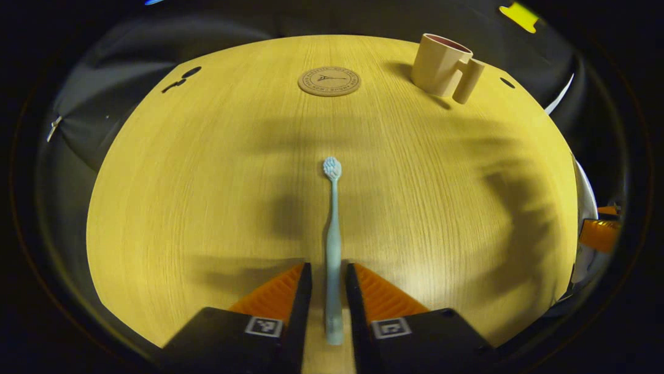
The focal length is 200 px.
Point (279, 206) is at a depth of 16.2 cm.
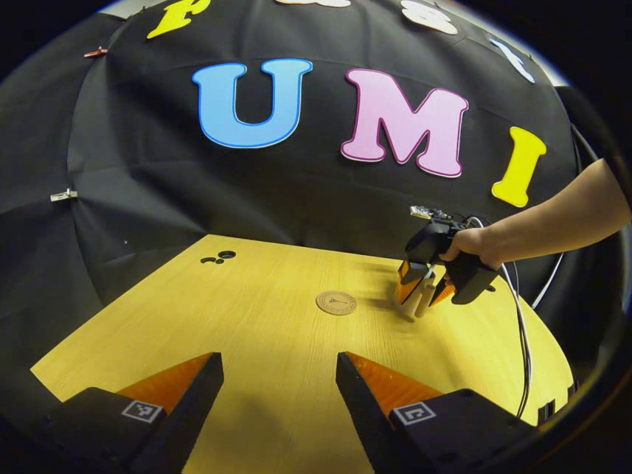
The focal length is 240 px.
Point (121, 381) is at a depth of 18.6 cm.
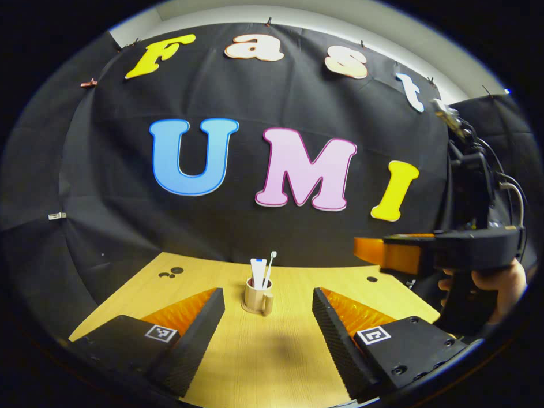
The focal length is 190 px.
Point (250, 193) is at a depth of 66.0 cm.
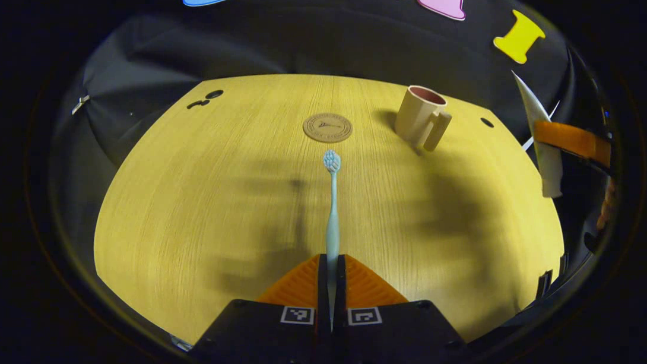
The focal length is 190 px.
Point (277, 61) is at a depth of 43.9 cm.
